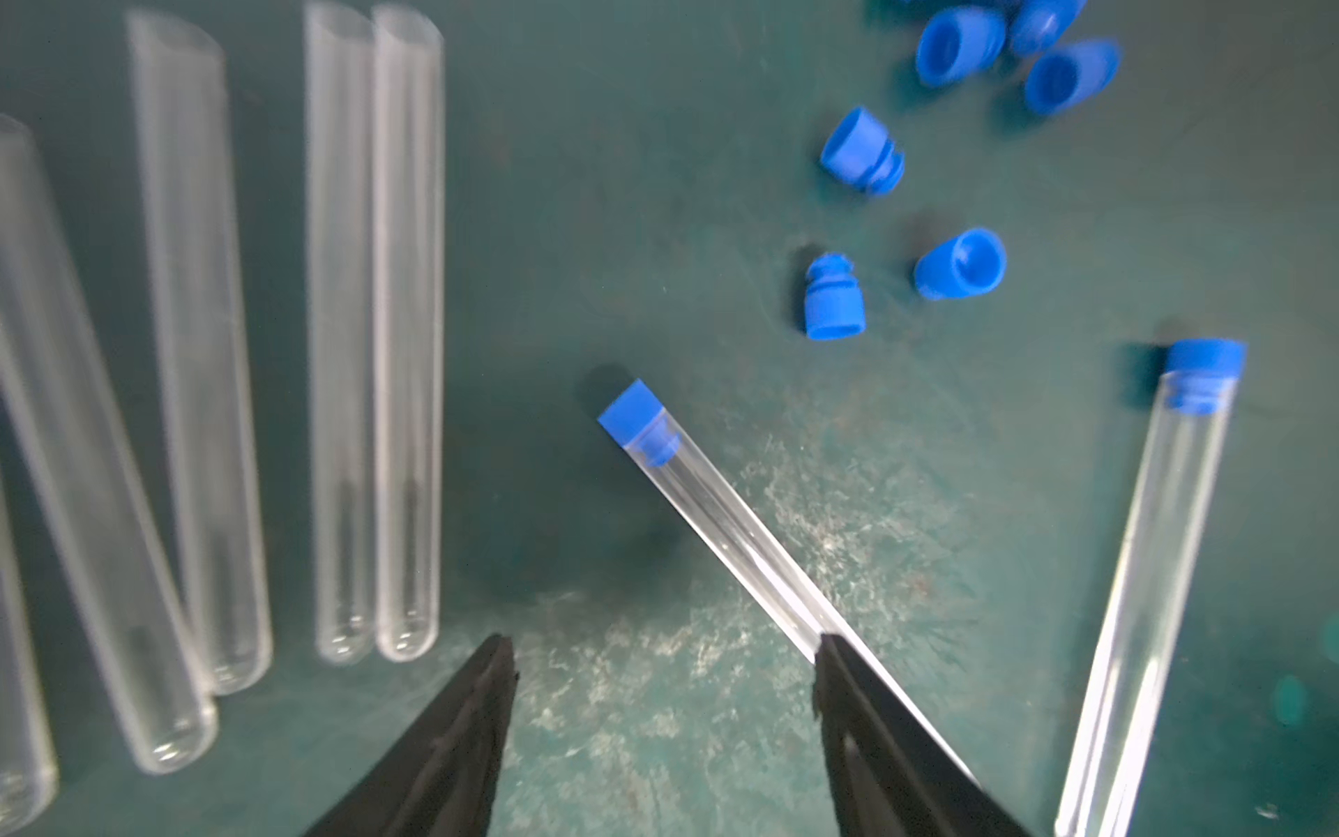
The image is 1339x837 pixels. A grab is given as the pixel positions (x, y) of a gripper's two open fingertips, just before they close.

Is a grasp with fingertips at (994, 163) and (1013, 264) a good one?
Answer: No

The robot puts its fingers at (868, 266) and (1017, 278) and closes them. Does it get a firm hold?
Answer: Yes

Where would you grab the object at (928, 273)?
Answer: [[925, 205], [961, 340]]

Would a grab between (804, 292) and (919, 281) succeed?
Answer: No

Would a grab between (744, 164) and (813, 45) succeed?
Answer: No

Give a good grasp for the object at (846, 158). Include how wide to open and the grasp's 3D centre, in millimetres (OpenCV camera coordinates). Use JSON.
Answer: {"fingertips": [[826, 223], [891, 112]], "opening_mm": 36, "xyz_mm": [55, -64, 133]}

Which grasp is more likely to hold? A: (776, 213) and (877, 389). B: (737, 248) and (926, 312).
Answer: A

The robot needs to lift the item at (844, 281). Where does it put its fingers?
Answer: [[764, 298], [889, 299]]

